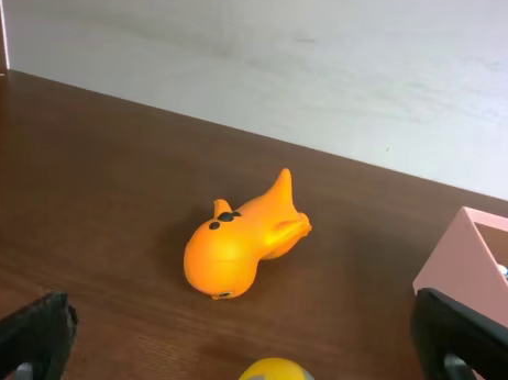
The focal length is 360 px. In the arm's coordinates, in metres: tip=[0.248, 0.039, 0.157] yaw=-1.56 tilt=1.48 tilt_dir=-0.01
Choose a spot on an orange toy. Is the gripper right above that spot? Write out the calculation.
Orange toy: at (250, 235)
Going straight down, the gripper lands: below the image
Offset right in the image: about 0.026 m
Offset up in the image: about 0.168 m
Image right, in the arm's axes = (cos(yaw), sin(yaw)) = (cos(-1.56), sin(-1.56)) = (0.011, -1.000)
Image up, in the arm's axes = (-sin(yaw), cos(yaw)) = (1.000, 0.011)
Move = offset right * image right + offset up * image up = 0.026 * (0.011, -1.000) + 0.168 * (1.000, 0.011) = (0.168, -0.024) m
Goal = tip + move = (0.248, 0.039) + (0.168, -0.024) = (0.416, 0.015) m
Length of the move = sqrt(0.168^2 + (-0.024)^2) = 0.170 m
Lined up (within 0.02 m)? 0.170 >= 0.02, so no
